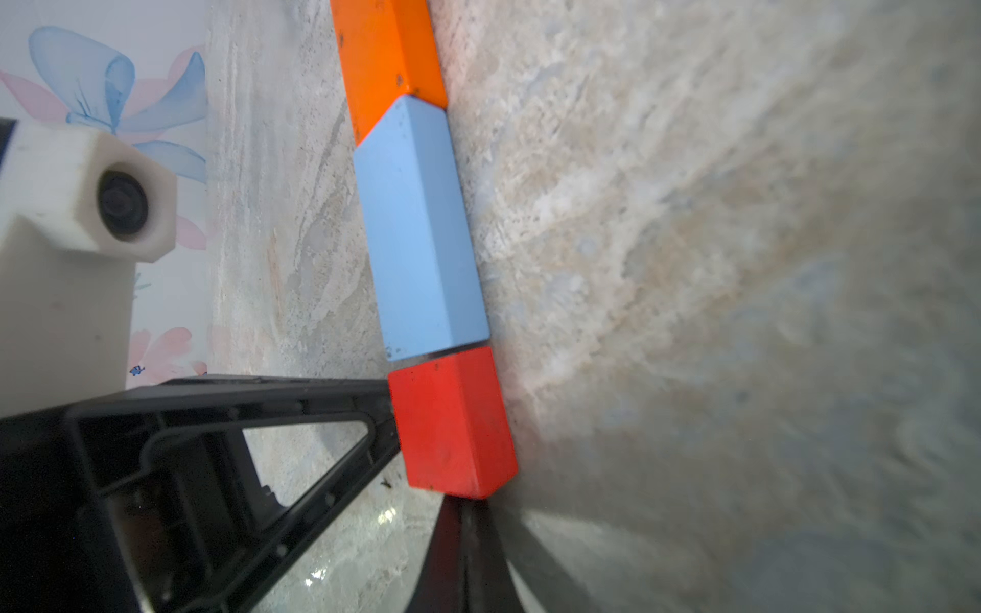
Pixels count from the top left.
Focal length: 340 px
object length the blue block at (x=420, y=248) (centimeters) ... 6.0
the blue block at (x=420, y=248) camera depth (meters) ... 0.084
